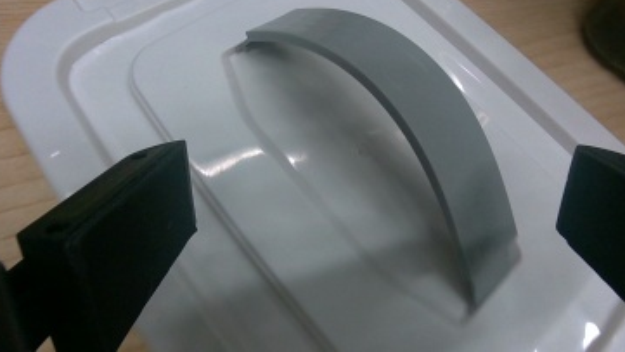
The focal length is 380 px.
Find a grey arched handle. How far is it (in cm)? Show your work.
Location: (336, 32)
Edge pixels: (306, 9), (517, 255)
Size in the image = sqrt((517 - 306)^2 + (255 - 9)^2) = 324 px
Physical size: about 12.2 cm
Depth = focal length * physical size / size in the image = 380 * 12.2 / 324 = 14.3 cm
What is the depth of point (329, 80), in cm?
15.8
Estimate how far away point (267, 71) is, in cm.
15.6
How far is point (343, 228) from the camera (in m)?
0.13
